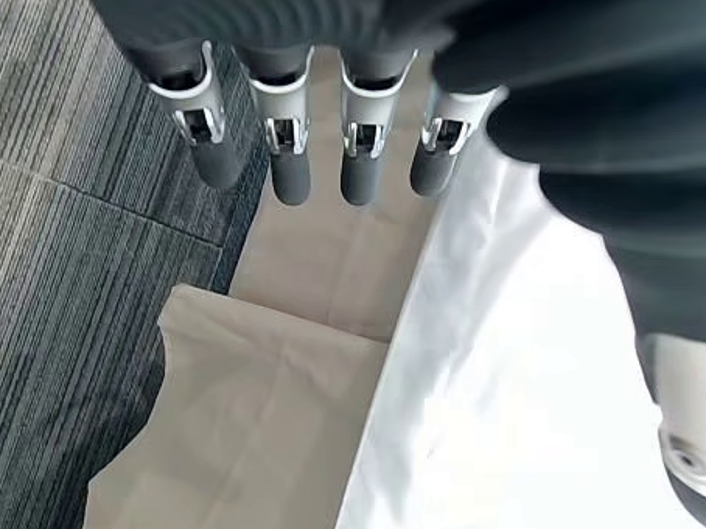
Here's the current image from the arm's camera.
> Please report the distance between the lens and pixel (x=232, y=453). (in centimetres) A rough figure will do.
40 cm
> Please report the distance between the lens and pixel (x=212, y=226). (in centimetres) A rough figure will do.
75 cm
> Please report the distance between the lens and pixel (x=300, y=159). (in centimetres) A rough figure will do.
16 cm
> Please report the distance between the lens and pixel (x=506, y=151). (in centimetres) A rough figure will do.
7 cm
